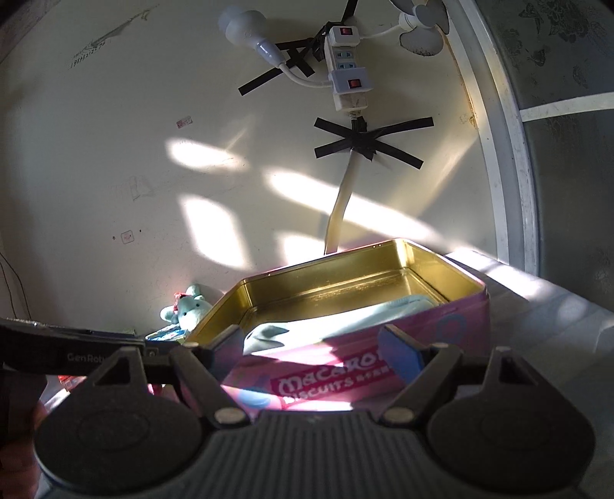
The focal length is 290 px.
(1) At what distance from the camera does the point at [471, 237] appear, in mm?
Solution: 514
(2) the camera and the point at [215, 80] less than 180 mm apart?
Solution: nope
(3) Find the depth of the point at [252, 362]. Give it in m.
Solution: 0.218
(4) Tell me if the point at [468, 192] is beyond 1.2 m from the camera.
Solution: nope
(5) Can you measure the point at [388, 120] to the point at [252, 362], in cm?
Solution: 45.0
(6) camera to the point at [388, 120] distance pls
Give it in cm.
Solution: 45.5
